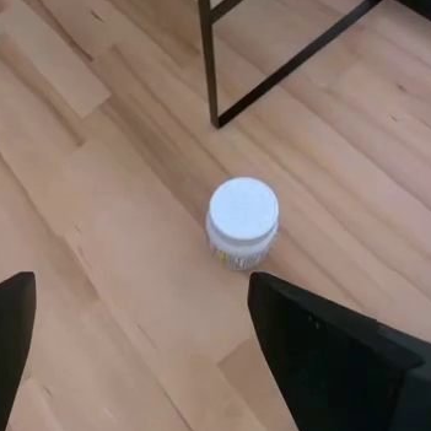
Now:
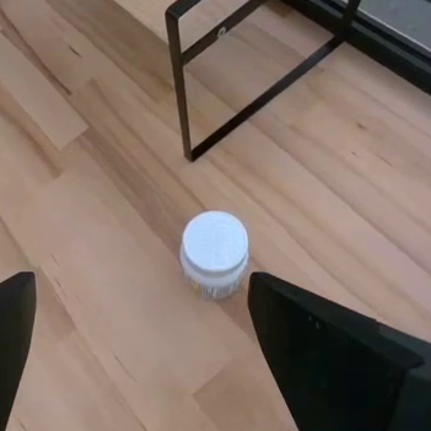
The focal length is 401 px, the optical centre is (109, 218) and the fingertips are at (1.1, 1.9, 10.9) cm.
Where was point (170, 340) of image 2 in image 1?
[194, 310]
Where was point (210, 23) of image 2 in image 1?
out of view
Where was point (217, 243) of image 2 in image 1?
[246, 211]
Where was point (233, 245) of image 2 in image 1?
[262, 212]
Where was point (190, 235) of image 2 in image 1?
[218, 203]
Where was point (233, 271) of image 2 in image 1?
[262, 241]
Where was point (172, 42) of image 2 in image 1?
out of view
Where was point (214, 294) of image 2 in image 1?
[240, 263]
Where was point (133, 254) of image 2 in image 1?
[157, 223]
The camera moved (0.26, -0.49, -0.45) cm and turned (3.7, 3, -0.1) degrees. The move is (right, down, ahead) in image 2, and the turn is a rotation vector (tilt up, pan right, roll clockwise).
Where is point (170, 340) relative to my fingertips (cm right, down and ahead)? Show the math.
Same point in image 1: (194, 310)
Lens distortion: small
Corrected for the turn = (194, 310) rotated by (-3.7, -3, 0.1) degrees = (173, 337)
Disparity in x = 173 - 170 = 3 px, too small to triangulate
Depth: about 34.4 cm
Right of the camera = (x - centre x) * depth / focal length = (170 - 109) * 34.4 / 401 = 5.2 cm
Down from the camera = (y - centre y) * depth / focal length = (340 - 218) * 34.4 / 401 = 10.5 cm
From the fingertips = (right, down, depth) - fingertips = (5.2, 10.5, 34.4) - (1.1, 1.9, 10.9) = (4.1, 8.6, 23.5) cm
If I closed now, would that point be between the fingertips? no
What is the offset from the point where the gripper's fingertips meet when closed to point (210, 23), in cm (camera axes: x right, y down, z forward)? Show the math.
Same point in image 1: out of view, so can't triangulate
Depth: about 25.4 cm
Right of the camera = (x - centre x) * depth / focal length = (210 - 109) * 25.4 / 401 = 6.4 cm
Down from the camera = (y - centre y) * depth / focal length = (23 - 218) * 25.4 / 401 = -12.4 cm
From the fingertips = (right, down, depth) - fingertips = (6.4, -12.4, 25.4) - (1.1, 1.9, 10.9) = (5.3, -14.3, 14.5) cm
If I closed now, would that point be between the fingertips? no
